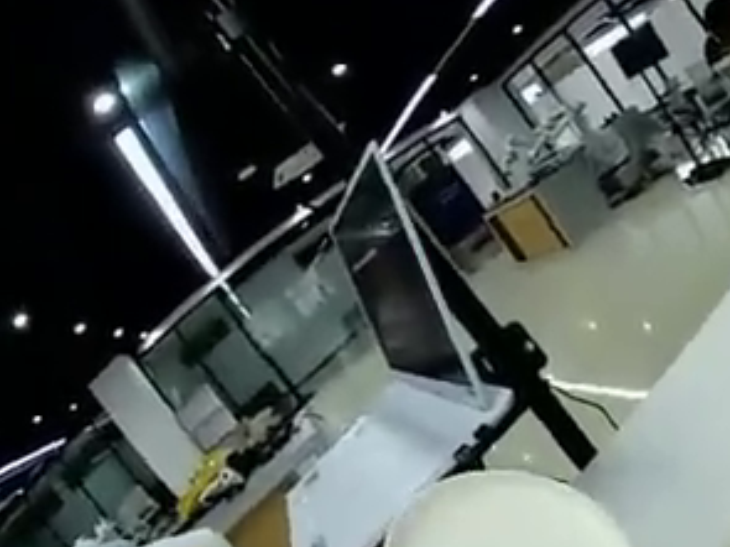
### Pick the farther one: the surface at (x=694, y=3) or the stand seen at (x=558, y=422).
The surface at (x=694, y=3), it's more distant.

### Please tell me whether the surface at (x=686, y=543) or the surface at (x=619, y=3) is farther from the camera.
The more distant is the surface at (x=619, y=3).

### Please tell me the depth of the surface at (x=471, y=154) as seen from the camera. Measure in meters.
Estimated at 5.45 m.

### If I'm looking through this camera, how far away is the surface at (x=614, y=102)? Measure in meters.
It's roughly 4.81 m from the lens.

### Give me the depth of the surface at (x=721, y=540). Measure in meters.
0.28 m.

